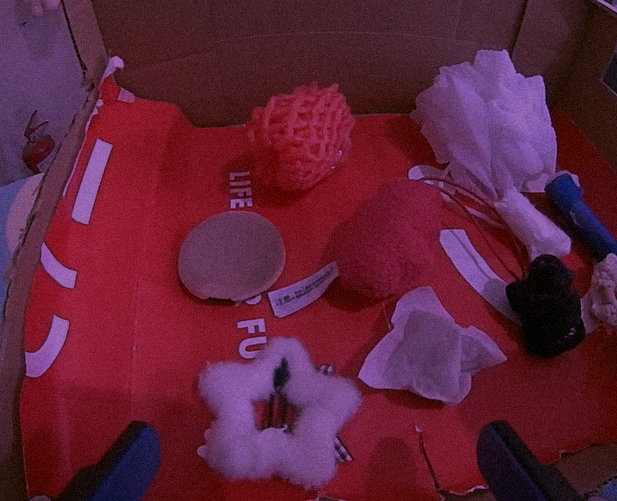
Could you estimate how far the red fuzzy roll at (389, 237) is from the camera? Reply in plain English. 15.8 centimetres or so.
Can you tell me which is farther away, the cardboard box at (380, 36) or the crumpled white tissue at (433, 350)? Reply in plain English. the cardboard box
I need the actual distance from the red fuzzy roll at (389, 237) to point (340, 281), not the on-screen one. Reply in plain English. My estimate is 2.8 centimetres.
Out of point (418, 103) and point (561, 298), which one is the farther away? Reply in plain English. Point (418, 103) lies farther out.
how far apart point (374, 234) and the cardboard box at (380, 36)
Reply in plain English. I get 15.4 centimetres.
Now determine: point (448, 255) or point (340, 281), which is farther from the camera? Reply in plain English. point (448, 255)
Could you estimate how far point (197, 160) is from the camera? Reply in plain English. Looks like 24.0 centimetres.
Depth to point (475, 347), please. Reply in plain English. Looks like 14.0 centimetres.
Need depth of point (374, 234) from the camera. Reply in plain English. About 16.0 centimetres from the camera.
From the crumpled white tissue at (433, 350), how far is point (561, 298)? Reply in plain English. About 6.9 centimetres apart.
